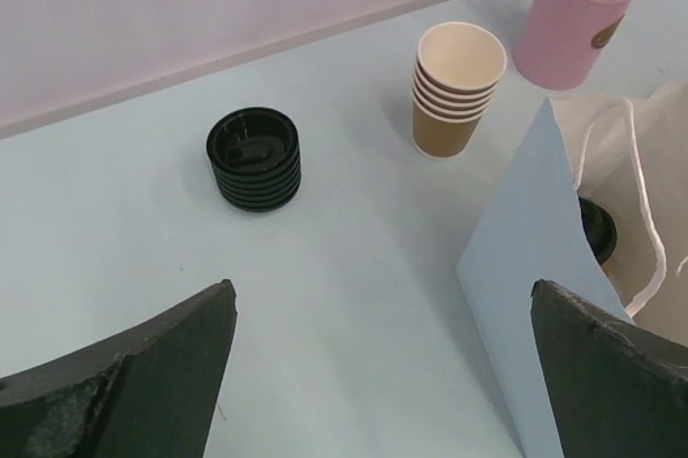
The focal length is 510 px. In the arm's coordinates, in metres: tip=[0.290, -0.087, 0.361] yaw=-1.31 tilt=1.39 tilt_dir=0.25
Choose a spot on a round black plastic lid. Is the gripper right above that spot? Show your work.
Round black plastic lid: at (598, 223)
Where the gripper would land: (363, 441)
Offset right in the picture ≈ 0.182 m
Offset up in the picture ≈ 0.143 m
Picture right, in the arm's axes = (cos(yaw), sin(yaw)) = (cos(-1.31), sin(-1.31)) = (0.258, -0.966)
Picture up, in the arm's axes = (-sin(yaw), cos(yaw)) = (0.966, 0.258)
Move = offset right × picture right + offset up × picture up = 0.182 × (0.258, -0.966) + 0.143 × (0.966, 0.258) = (0.185, -0.139) m
Target = tip + move = (0.290, -0.087) + (0.185, -0.139) = (0.475, -0.226) m
Length of the move = √(0.185² + (-0.139)²) = 0.231 m
Lined up (within 0.02 m)? 0.231 ≥ 0.02, so no
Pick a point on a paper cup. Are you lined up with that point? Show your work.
Paper cup: at (462, 56)
Where the gripper would land: (363, 441)
Offset right in the picture ≈ 0.098 m
Offset up in the picture ≈ 0.364 m
Picture right, in the arm's axes = (cos(yaw), sin(yaw)) = (cos(-1.31), sin(-1.31)) = (0.258, -0.966)
Picture up, in the arm's axes = (-sin(yaw), cos(yaw)) = (0.966, 0.258)
Move = offset right × picture right + offset up × picture up = 0.098 × (0.258, -0.966) + 0.364 × (0.966, 0.258) = (0.377, -0.001) m
Target = tip + move = (0.290, -0.087) + (0.377, -0.001) = (0.667, -0.088) m
Length of the move = √(0.377² + (-0.001)²) = 0.377 m
Lined up (within 0.02 m)? 0.377 ≥ 0.02, so no
